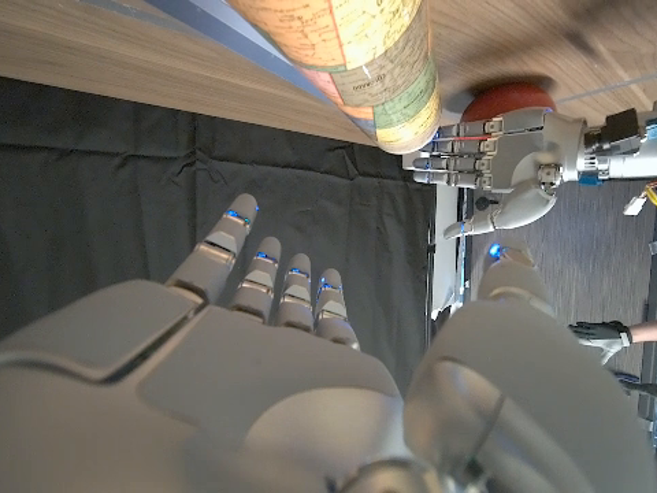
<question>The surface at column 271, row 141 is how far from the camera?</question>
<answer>74.6 centimetres</answer>
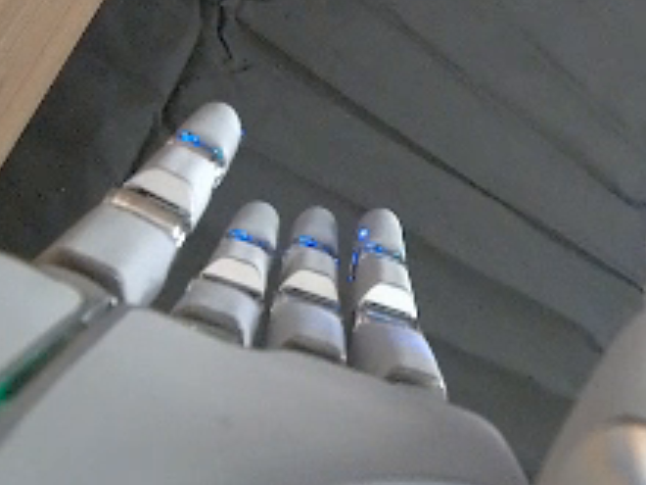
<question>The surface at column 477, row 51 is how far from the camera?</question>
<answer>75.3 centimetres</answer>
